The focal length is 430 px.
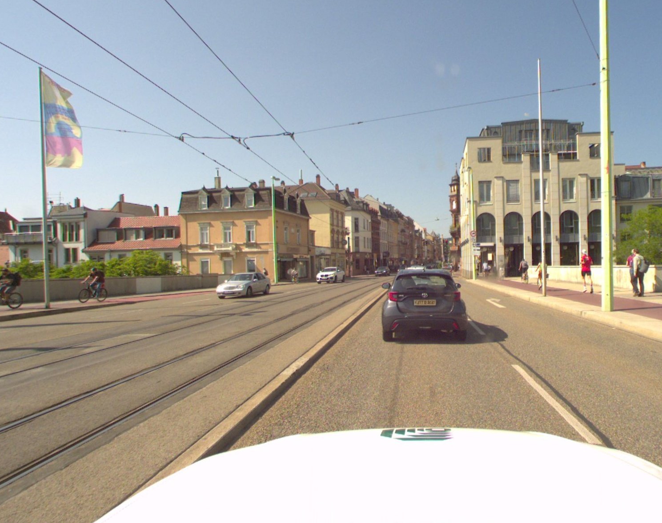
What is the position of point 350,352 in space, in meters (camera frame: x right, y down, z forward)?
(0.39, 1.62, 7.81)

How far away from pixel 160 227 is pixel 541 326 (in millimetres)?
51324

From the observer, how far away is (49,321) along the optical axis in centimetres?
1686

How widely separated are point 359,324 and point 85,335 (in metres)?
6.28

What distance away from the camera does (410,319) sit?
819 centimetres

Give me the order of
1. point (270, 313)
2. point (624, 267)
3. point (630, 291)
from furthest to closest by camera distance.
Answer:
point (624, 267)
point (630, 291)
point (270, 313)

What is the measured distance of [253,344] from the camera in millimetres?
8625

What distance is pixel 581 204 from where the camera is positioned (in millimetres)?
40150

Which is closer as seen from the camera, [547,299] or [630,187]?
[547,299]

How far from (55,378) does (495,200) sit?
138 ft

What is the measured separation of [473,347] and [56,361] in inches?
280

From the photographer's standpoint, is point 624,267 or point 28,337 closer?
point 28,337

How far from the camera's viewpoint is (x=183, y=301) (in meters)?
25.1

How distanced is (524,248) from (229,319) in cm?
3646

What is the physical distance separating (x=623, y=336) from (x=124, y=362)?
30.6 ft

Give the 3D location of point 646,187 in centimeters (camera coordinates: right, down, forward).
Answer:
(3269, -764, 3965)

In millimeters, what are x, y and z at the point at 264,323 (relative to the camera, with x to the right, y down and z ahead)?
(-1708, 1660, 12326)

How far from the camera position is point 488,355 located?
7.61m

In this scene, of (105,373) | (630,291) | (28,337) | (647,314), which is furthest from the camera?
(630,291)

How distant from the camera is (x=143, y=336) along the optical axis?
424 inches

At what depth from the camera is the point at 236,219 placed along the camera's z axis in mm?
51043

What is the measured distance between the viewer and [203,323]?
13.1 m

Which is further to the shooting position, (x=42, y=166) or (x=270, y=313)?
(x=42, y=166)
